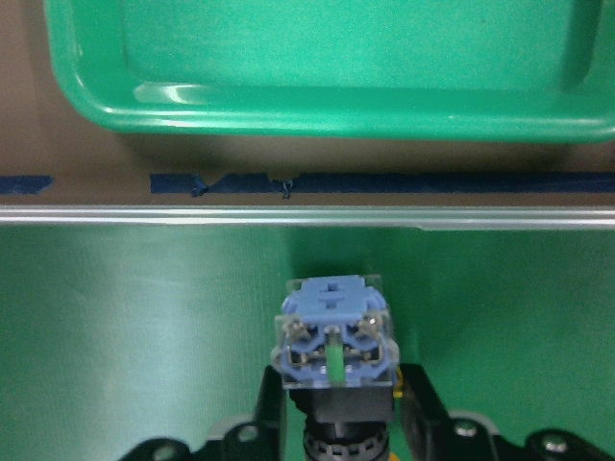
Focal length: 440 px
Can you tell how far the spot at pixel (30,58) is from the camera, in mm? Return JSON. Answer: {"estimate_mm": 229}
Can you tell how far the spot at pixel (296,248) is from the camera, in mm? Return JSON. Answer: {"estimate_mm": 178}
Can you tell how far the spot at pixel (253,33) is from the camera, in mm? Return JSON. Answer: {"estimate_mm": 218}
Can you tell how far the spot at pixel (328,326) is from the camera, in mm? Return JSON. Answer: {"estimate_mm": 129}
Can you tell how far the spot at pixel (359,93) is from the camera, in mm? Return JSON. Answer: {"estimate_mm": 221}
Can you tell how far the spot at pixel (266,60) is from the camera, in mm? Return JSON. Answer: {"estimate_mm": 221}
